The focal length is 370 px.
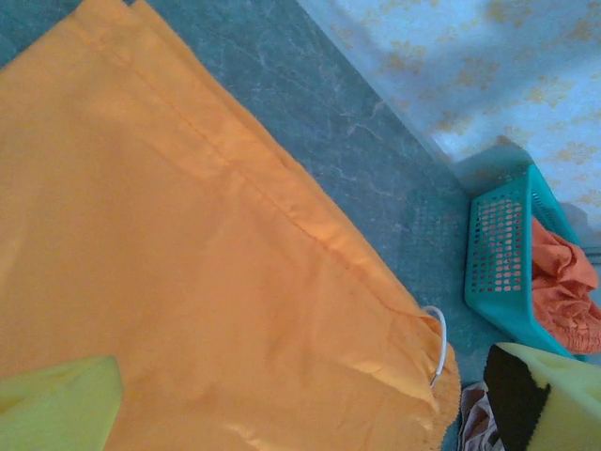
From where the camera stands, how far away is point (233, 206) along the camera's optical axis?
0.284 m

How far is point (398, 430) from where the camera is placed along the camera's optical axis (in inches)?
14.22

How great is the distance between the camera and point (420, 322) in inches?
15.74

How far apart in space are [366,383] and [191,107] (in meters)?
0.285

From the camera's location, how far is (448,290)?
0.562 meters

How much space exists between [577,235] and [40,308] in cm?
91.2

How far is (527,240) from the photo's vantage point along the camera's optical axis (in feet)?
1.718

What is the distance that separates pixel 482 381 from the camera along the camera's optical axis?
606mm

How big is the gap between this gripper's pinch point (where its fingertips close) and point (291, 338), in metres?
0.213

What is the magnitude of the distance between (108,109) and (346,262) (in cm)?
23.4

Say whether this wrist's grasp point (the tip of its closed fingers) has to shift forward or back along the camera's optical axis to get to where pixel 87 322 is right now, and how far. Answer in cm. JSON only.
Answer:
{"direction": "forward", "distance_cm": 11.3}

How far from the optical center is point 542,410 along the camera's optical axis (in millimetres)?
73

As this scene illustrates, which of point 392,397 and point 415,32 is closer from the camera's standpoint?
point 392,397

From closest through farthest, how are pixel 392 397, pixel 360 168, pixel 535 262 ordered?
1. pixel 392 397
2. pixel 360 168
3. pixel 535 262

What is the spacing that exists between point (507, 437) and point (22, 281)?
0.219 meters

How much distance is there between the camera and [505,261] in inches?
21.62

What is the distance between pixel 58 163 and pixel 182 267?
0.096 m

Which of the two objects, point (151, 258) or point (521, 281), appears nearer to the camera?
point (151, 258)

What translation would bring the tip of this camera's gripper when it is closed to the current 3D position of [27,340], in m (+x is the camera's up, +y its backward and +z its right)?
(-0.023, -0.093, -0.138)

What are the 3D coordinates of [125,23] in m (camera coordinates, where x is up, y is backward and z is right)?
(0.135, -0.245, -0.114)

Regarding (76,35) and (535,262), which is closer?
(76,35)

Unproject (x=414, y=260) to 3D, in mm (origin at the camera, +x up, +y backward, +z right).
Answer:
(-47, -504, 162)

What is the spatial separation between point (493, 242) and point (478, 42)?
0.985 ft

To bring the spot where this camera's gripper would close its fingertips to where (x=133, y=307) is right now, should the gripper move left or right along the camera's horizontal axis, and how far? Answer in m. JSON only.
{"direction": "left", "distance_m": 0.100}

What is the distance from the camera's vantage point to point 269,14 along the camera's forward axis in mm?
367

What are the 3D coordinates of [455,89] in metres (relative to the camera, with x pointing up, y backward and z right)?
(0.187, -0.502, 0.219)

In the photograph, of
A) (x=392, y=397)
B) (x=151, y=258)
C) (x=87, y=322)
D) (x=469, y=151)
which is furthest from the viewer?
(x=469, y=151)
